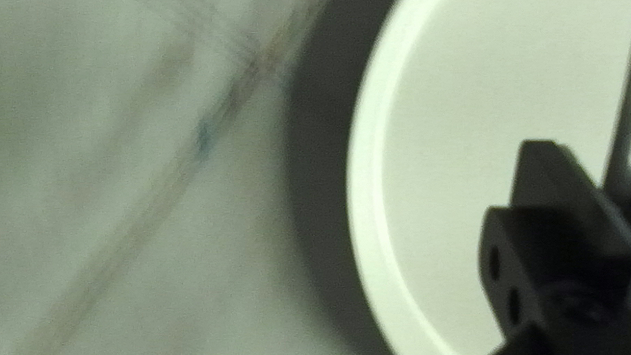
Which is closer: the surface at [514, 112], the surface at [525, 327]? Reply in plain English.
The surface at [525, 327], it seems.
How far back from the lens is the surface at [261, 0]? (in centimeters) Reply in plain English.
It's roughly 31.2 cm from the lens.
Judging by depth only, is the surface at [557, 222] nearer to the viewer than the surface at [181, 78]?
Yes.
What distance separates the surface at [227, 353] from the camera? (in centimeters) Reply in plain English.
I'd estimate 32.6 cm.
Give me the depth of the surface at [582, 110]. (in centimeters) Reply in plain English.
Depth: 32.5 cm.
